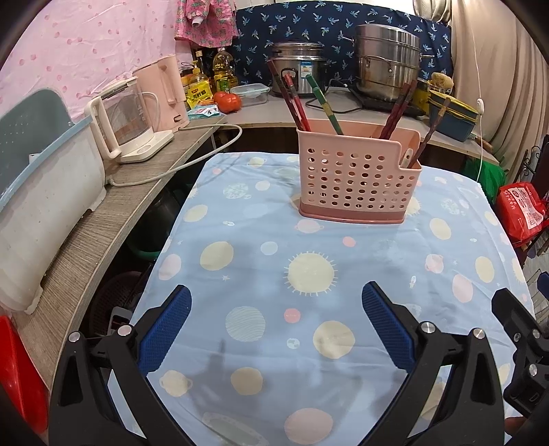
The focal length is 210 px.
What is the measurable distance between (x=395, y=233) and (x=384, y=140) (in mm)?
153

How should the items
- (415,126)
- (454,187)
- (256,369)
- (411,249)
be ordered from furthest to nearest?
(415,126) > (454,187) > (411,249) > (256,369)

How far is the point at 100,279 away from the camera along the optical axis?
0.22 m

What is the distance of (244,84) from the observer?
105.3 cm

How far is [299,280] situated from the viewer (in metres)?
0.26

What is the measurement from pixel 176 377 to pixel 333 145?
1.126 feet

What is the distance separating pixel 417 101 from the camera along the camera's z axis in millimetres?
695

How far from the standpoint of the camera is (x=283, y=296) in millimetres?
251

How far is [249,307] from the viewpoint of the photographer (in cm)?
24.4

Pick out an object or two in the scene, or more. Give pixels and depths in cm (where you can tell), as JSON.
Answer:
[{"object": "pink kettle", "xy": [164, 92], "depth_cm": 45.5}, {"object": "glass kettle", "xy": [126, 126]}, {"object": "white tub", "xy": [41, 205]}, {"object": "brown utensil", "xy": [432, 126]}, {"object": "pink perforated utensil holder", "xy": [357, 178], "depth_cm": 27.2}, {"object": "wooden counter", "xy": [85, 240]}]

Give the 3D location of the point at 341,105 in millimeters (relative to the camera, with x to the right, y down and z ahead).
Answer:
(259, -458, 704)

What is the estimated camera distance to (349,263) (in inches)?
10.75

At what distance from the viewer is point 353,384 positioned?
16.4cm

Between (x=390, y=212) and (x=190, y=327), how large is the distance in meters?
0.34

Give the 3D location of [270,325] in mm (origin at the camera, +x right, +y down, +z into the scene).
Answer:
(-5, 119, 226)

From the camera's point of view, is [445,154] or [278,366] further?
[445,154]

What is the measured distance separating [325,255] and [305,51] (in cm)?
81.3

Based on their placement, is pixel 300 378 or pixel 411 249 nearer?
pixel 300 378
